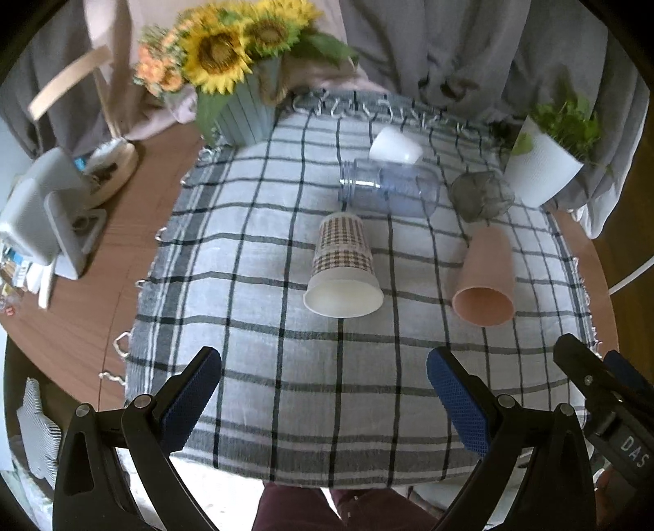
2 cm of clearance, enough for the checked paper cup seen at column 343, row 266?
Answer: No.
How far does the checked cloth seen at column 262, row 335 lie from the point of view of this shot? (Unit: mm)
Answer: 247 mm.
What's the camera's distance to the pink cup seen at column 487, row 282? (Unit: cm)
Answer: 20.7 cm.
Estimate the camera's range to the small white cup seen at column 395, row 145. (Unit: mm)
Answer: 308 mm.
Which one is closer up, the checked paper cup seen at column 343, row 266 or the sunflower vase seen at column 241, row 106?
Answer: The checked paper cup.
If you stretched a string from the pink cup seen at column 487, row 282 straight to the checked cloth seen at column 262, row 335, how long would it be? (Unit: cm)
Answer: 23.1 cm.
